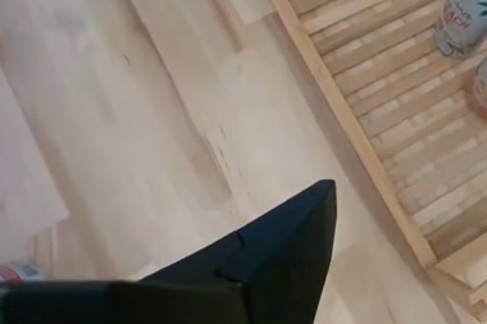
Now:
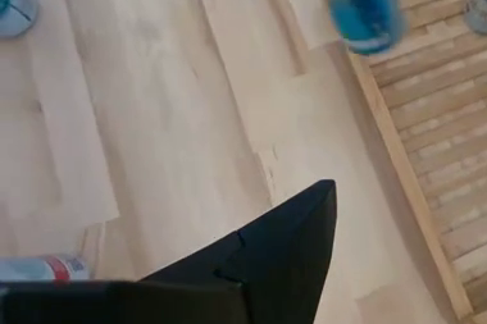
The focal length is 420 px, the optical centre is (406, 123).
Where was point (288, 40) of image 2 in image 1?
[222, 17]
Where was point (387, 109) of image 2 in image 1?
[331, 76]
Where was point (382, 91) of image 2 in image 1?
[324, 59]
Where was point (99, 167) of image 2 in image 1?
[39, 170]
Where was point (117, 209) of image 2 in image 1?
[65, 209]
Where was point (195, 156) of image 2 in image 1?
[141, 147]
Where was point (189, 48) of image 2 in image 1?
[117, 37]
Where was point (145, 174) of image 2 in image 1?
[90, 171]
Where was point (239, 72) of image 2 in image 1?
[174, 56]
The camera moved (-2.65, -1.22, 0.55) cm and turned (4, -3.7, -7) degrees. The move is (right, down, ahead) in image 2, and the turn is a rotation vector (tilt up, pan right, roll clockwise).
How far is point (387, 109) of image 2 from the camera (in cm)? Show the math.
Same point in image 1: (331, 76)
Lens distortion: small
Corrected for the turn = (331, 76) rotated by (-4, 3.7, 7) degrees = (363, 99)
Disparity in x = 363 − 387 = -24 px
Pixels from centre = 363 − 406 = -43 px
Depth = (focal length × move right − pixels from centre × move ahead) ÷ disparity = (420 × (-2.65) − (-43) × 0.55) ÷ (-24) = (-1113 − (-23.65)) ÷ (-24) = -1089.35 ÷ (-24) = 45.4 cm
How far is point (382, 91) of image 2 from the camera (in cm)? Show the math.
Same point in image 1: (324, 59)
Lens distortion: small
Corrected for the turn = (324, 59) rotated by (-4, 3.7, 7) degrees = (359, 81)
Disparity in x = 359 − 382 = -23 px
Pixels from centre = 359 − 406 = -47 px
Depth = (focal length × move right − pixels from centre × move ahead) ÷ disparity = (420 × (-2.65) − (-47) × 0.55) ÷ (-23) = (-1113 − (-25.85)) ÷ (-23) = -1087.15 ÷ (-23) = 47.3 cm
